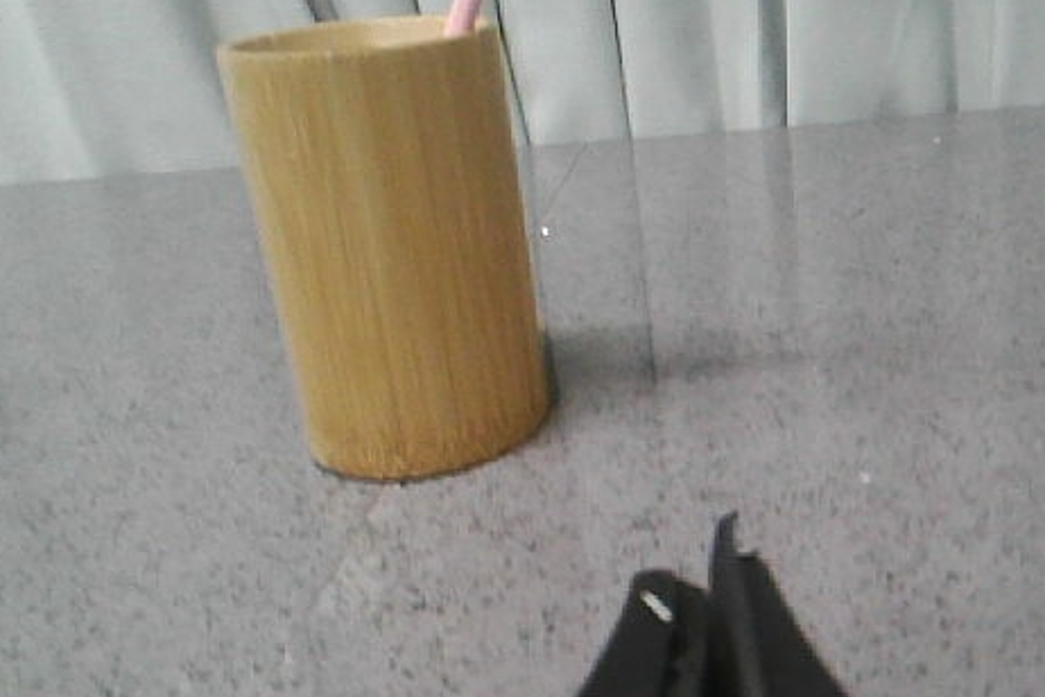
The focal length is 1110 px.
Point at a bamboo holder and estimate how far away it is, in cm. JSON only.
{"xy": [369, 123], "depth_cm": 30.7}
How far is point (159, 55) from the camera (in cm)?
75.4
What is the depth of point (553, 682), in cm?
25.6
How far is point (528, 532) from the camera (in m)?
0.316
